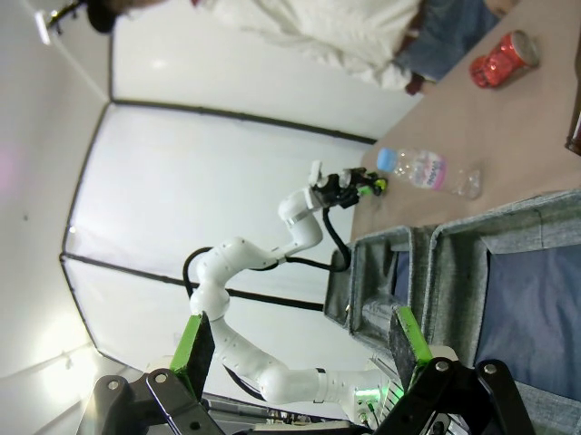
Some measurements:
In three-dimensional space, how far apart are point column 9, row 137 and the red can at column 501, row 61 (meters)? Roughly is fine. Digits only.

2.00

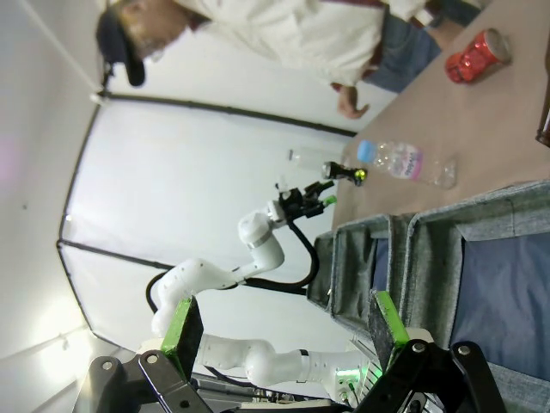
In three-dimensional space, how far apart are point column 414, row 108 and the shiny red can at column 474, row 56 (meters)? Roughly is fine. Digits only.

0.29

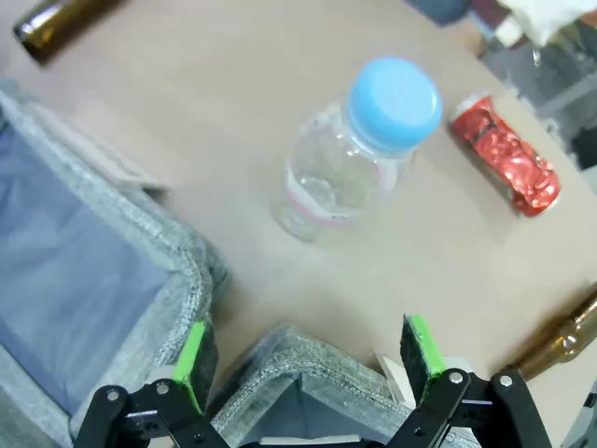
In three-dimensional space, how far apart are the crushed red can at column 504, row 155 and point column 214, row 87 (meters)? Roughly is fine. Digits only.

0.26

